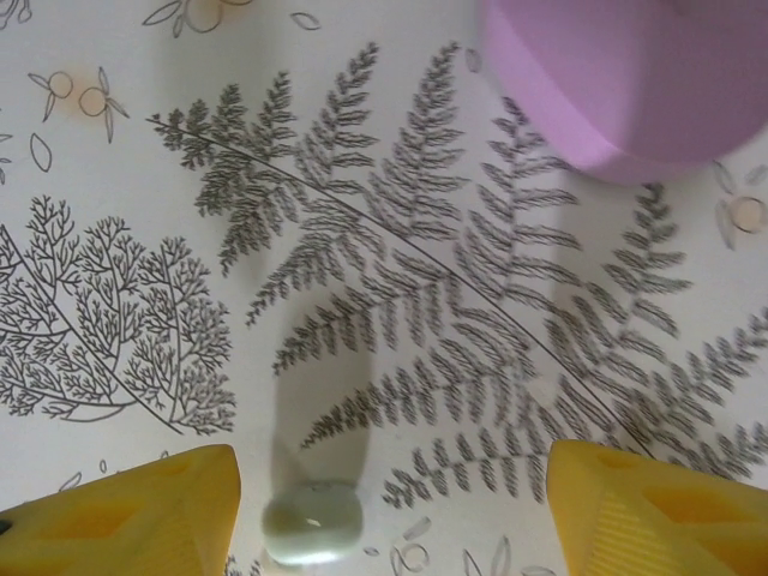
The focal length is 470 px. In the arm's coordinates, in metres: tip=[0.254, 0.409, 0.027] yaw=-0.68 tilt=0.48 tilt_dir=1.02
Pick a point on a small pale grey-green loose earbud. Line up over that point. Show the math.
Small pale grey-green loose earbud: at (313, 522)
Spot straight below the gripper: (396, 448)
Gap right in the picture ~ -0.016 m
Gap up in the picture ~ -0.013 m
Picture right, in the arm's axes = (cos(yaw), sin(yaw)) = (cos(-0.68), sin(-0.68)) = (0.778, -0.629)
Picture up, in the arm's axes = (-sin(yaw), cos(yaw)) = (0.629, 0.778)
Move = gap right * picture right + gap up * picture up = -0.016 * (0.778, -0.629) + (-0.013) * (0.629, 0.778) = (-0.021, 0.000) m
Target = tip + move = (0.254, 0.409) + (-0.021, 0.000) = (0.233, 0.409) m
Distance to move = sqrt((-0.021)**2 + 0.000**2) = 0.021 m
Lined up before moving (within 0.02 m)? 0.021 >= 0.02, so no
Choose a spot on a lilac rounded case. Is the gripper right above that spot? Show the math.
Lilac rounded case: at (624, 78)
Spot straight below the gripper: (396, 448)
Gap right in the picture ~ 0.040 m
Gap up in the picture ~ 0.068 m
Picture right, in the arm's axes = (cos(yaw), sin(yaw)) = (cos(-0.68), sin(-0.68)) = (0.778, -0.629)
Picture up, in the arm's axes = (-sin(yaw), cos(yaw)) = (0.629, 0.778)
Move = gap right * picture right + gap up * picture up = 0.040 * (0.778, -0.629) + 0.068 * (0.629, 0.778) = (0.074, 0.028) m
Target = tip + move = (0.254, 0.409) + (0.074, 0.028) = (0.328, 0.437) m
Distance to move = sqrt(0.074**2 + 0.028**2) = 0.079 m
Lined up (within 0.02 m)? 0.079 >= 0.02, so no
